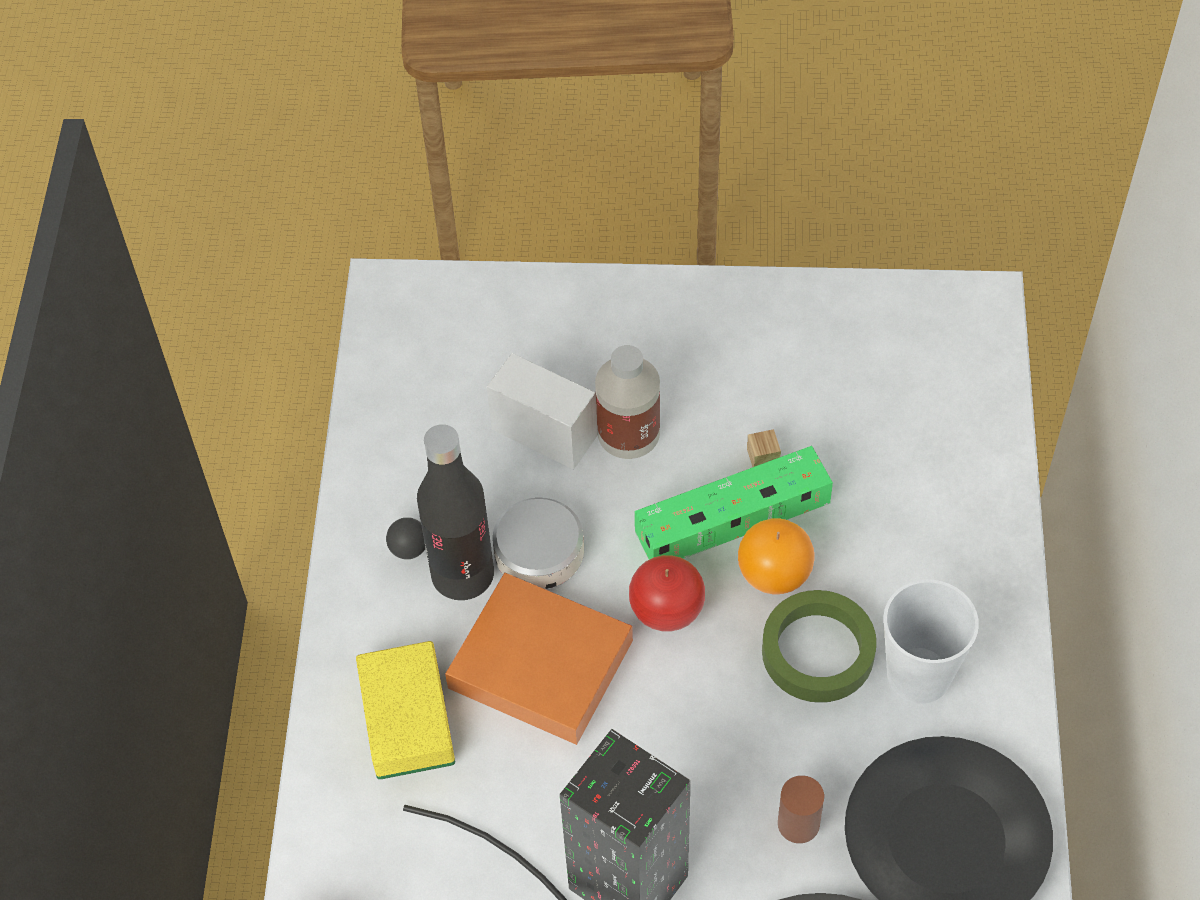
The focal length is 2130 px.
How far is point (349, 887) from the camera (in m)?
1.85
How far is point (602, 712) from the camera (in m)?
1.93
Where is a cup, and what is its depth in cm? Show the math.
Pixel: (929, 635)
Opposite edges: (931, 580), (931, 701)
Apparent size = 701 - 580 = 121 px
Real size ≈ 11.3 cm
Distance from the camera = focal length × real size / apparent size = 2130 × 11.3 / 121 = 198.9 cm
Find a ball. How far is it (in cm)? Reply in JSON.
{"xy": [405, 538], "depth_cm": 199.4}
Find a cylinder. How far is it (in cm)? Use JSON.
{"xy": [800, 809], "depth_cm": 181.2}
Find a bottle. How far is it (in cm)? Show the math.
Pixel: (628, 404)
Opposite edges: (596, 402), (659, 402)
Apparent size = 659 - 596 = 63 px
Real size ≈ 6.0 cm
Distance from the camera = focal length × real size / apparent size = 2130 × 6.0 / 63 = 202.9 cm
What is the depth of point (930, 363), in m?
2.13
